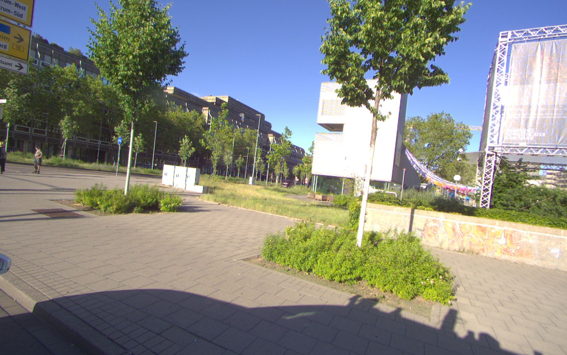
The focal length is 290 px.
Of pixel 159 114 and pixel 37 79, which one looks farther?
pixel 37 79

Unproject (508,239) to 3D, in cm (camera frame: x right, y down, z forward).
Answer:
(554, 128, 722)

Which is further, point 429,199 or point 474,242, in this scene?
point 429,199

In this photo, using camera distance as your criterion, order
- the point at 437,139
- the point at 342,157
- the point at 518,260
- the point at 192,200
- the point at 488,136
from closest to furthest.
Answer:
the point at 518,260 → the point at 192,200 → the point at 488,136 → the point at 342,157 → the point at 437,139

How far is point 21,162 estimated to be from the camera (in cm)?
2406

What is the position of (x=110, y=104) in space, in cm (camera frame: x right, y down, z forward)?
(-3225, -1442, 5384)

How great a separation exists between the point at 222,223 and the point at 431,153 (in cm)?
6850

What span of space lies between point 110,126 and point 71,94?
924 cm

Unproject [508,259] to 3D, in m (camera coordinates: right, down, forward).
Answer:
(5.54, 1.77, 7.21)

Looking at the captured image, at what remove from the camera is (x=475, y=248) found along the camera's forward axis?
7546mm

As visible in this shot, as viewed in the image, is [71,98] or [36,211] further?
[71,98]

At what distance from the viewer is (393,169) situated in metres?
31.8

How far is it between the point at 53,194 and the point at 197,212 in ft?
16.4

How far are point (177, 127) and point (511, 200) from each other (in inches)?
2856

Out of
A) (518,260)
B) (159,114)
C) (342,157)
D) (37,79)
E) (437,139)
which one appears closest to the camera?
(518,260)

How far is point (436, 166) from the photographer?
6843cm

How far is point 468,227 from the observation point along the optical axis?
7.65 metres

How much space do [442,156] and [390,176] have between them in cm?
4315

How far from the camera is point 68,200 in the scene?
8911mm

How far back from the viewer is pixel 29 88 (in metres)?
47.0

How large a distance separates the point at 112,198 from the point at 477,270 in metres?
8.84

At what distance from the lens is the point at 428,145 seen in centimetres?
7744

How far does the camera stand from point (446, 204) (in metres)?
13.1
